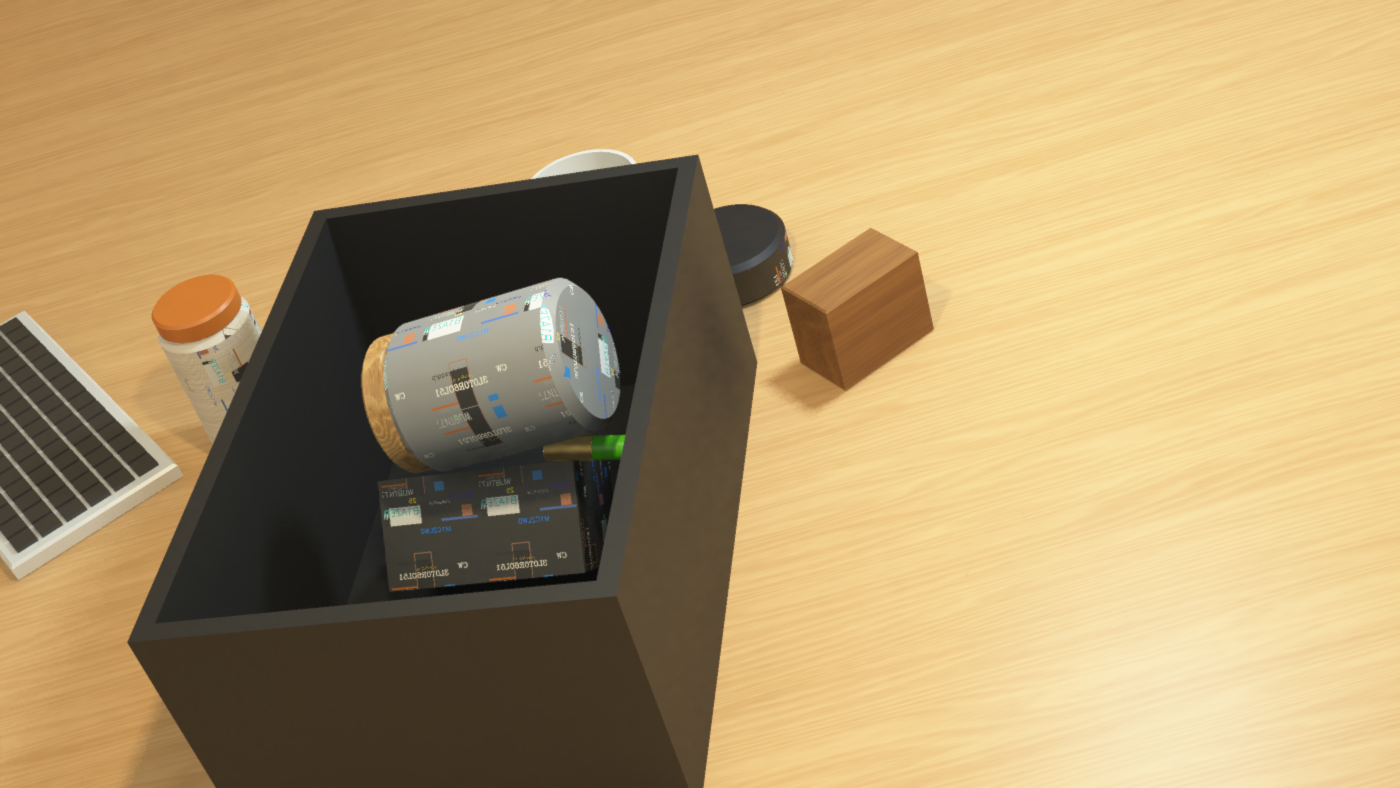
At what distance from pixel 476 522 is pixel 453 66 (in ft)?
2.366

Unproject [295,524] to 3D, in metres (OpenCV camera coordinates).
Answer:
(-0.242, 0.078, 1.184)

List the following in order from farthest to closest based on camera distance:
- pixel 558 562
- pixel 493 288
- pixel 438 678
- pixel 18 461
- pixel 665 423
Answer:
1. pixel 18 461
2. pixel 493 288
3. pixel 558 562
4. pixel 665 423
5. pixel 438 678

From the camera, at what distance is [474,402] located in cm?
108.3

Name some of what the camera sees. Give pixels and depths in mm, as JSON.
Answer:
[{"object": "box", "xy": [495, 523], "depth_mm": 1153}, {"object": "block", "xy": [858, 308], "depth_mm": 1266}]

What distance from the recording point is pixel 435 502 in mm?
1161

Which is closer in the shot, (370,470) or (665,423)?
(665,423)

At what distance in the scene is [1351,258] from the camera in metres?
1.272

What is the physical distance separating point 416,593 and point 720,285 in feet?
0.891

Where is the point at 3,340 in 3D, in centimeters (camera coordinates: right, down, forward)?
(-54.9, -4.2, 155.9)

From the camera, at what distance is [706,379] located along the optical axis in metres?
1.183

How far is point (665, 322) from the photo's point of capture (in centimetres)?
110.5

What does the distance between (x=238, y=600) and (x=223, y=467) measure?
7.5 cm

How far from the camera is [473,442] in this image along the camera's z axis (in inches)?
43.29

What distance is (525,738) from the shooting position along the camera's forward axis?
1.022m

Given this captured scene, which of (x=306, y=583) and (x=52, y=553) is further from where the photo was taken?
(x=52, y=553)

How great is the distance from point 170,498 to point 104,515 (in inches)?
1.79

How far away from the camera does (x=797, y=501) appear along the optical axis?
1.221 meters
